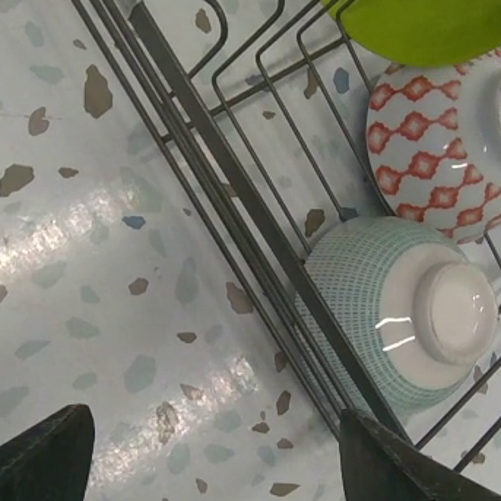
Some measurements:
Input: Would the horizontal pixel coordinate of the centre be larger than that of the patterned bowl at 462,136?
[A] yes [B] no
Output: B
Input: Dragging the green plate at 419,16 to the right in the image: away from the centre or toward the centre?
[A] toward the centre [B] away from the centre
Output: B
